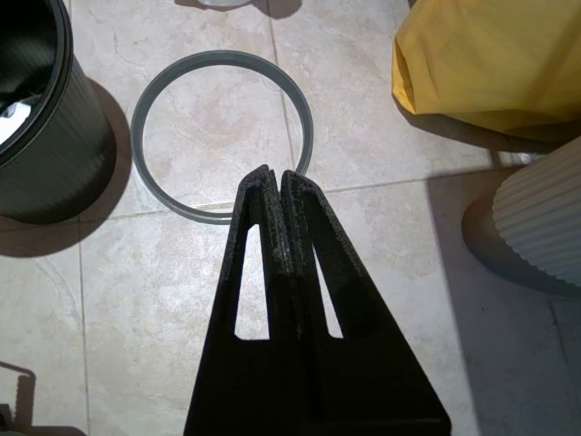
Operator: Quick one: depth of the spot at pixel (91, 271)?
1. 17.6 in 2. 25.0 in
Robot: 2
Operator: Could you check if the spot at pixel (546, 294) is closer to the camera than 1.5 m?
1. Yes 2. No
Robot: 1
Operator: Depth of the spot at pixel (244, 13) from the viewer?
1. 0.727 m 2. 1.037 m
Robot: 1
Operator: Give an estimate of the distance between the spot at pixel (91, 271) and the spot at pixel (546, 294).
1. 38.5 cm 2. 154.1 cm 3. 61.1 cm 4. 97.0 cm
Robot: 3
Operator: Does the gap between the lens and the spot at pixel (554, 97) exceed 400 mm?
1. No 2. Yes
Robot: 2
